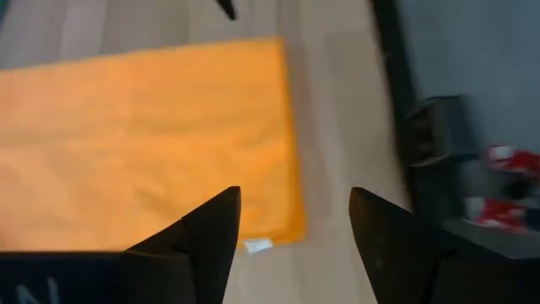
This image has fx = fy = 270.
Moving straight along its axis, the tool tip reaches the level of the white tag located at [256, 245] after 8.9 cm.
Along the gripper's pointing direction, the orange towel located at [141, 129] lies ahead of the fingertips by 15.5 cm.
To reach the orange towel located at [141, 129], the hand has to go left.
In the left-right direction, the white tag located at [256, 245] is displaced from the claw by 2.4 cm left.
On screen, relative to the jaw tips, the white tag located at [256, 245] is lower.
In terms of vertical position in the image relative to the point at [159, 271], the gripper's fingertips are further up.
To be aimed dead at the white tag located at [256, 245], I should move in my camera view down.
